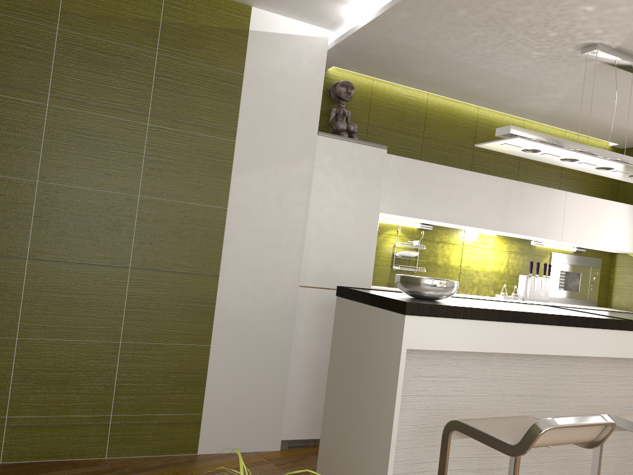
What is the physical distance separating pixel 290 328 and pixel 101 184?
4.73ft

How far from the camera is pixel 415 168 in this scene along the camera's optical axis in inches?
160

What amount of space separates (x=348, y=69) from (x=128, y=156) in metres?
1.79

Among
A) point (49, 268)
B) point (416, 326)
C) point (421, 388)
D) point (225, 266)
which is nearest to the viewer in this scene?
point (416, 326)

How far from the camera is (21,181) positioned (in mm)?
2891

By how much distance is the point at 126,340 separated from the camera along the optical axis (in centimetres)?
312

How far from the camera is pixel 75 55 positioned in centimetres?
298

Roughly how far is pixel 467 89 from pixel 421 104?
0.40 meters

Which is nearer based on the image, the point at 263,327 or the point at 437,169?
the point at 263,327

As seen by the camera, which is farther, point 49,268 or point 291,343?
point 291,343

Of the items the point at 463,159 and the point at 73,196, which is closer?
the point at 73,196

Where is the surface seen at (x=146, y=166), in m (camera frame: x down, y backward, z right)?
(-0.41, -3.14, -0.98)

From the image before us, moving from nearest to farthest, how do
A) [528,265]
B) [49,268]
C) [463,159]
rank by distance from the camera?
[49,268]
[463,159]
[528,265]

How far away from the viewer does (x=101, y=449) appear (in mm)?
3083

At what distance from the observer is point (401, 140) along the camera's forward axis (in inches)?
173

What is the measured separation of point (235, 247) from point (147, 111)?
3.10ft

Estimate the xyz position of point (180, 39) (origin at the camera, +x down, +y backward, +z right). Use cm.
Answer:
(-115, -320, -80)

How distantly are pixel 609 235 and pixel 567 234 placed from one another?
1.70ft

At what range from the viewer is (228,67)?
3325mm

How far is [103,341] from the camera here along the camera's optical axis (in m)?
3.08

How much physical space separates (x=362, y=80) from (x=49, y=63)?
7.31 feet

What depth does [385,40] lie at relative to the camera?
3443mm

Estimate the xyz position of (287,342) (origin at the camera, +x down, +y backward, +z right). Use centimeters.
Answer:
(68, -353, -19)
